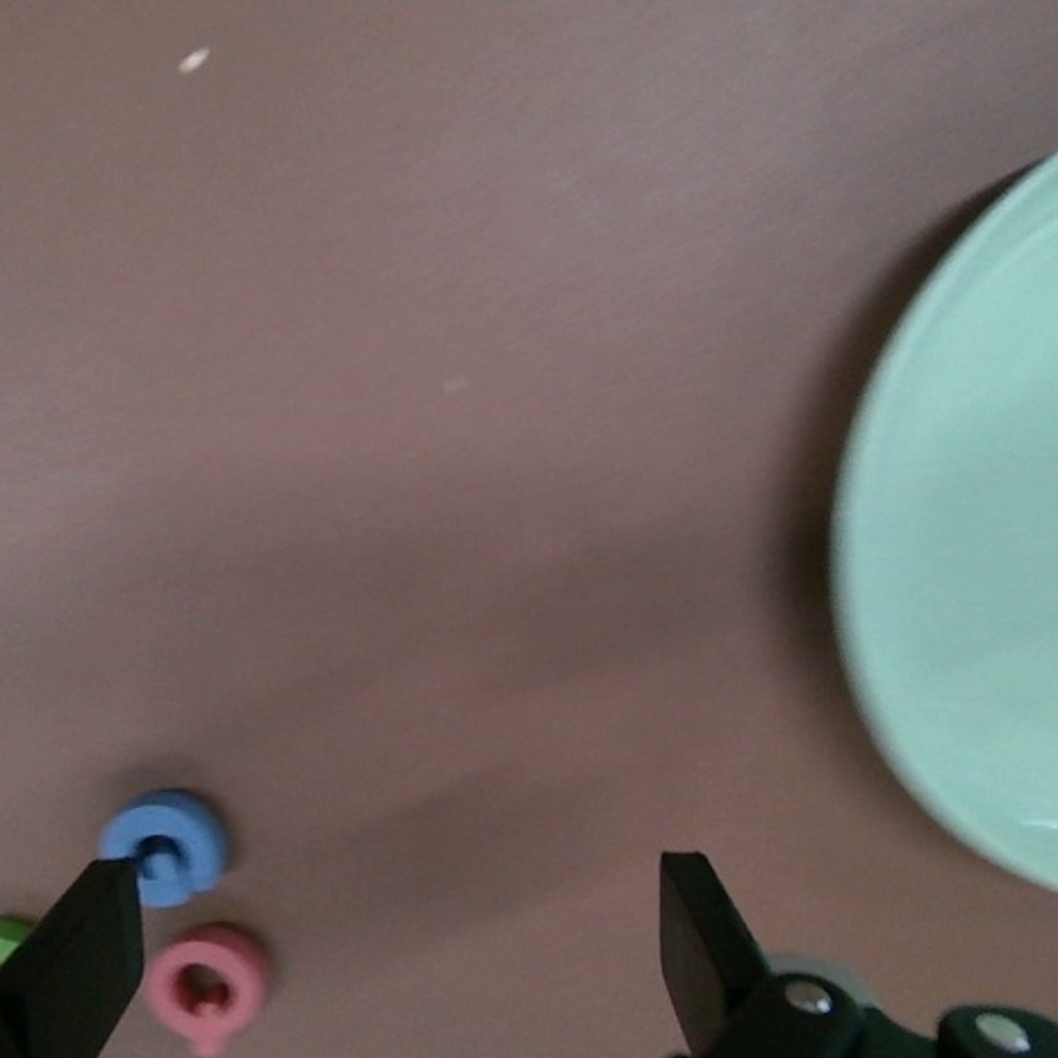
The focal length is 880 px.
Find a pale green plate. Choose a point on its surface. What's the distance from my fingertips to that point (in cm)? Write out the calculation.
Where the fingertips would meet: pixel (399, 870), depth ≈ 16.4 cm
Pale green plate: pixel (1011, 472), depth ≈ 21.7 cm
Ahead = object depth - fingertip depth = 21.7 - 16.4 = 5.3 cm
Right of the fingertips ≈ 14.8 cm
Down from the fingertips ≈ -7.9 cm
Total distance = √(ahead² + right² + down²) = √(5.3² + 14.8² + (-7.9)²) = 17.6 cm
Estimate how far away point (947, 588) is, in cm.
22.2
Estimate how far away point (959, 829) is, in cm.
21.3
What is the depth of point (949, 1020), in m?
0.10
